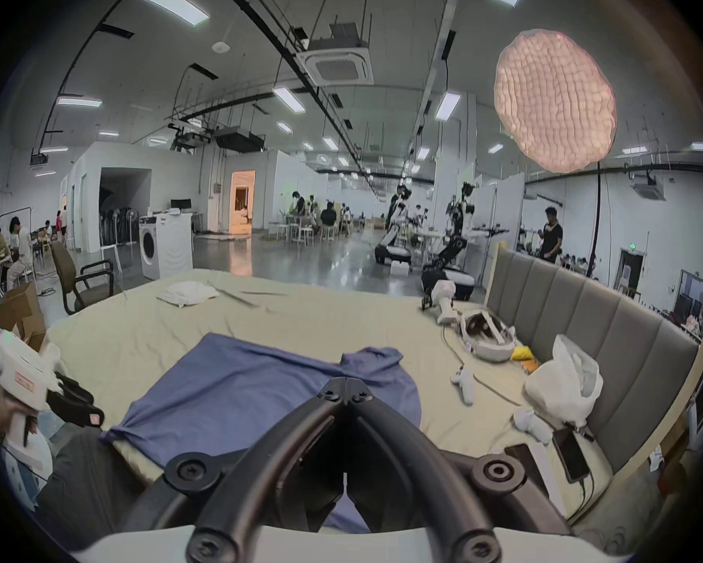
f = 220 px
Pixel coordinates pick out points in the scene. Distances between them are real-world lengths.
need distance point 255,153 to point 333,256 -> I'd say 5.17 m.
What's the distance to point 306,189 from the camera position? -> Its depth is about 7.22 m.
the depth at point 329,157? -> Estimated at 7.08 m.
